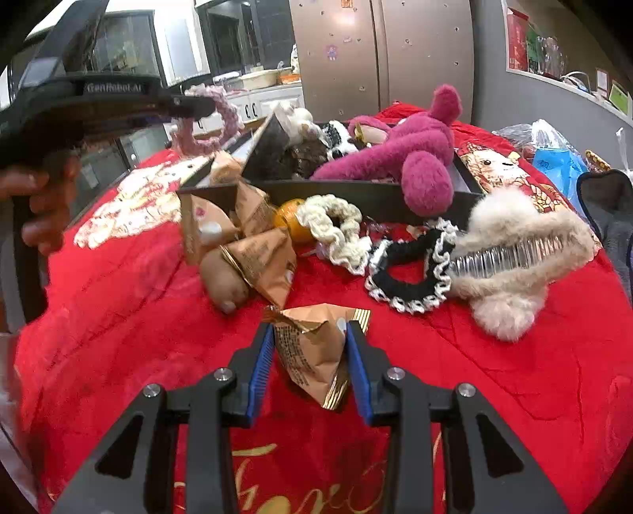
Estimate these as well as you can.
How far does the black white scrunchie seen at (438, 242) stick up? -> 39 millimeters
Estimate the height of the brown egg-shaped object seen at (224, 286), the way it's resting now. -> 25 millimeters
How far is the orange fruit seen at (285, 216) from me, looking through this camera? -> 191 millimeters
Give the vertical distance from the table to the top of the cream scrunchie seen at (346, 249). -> 39 millimeters
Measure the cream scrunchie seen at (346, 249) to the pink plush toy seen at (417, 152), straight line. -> 93 millimeters
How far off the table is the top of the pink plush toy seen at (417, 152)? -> 106 millimeters
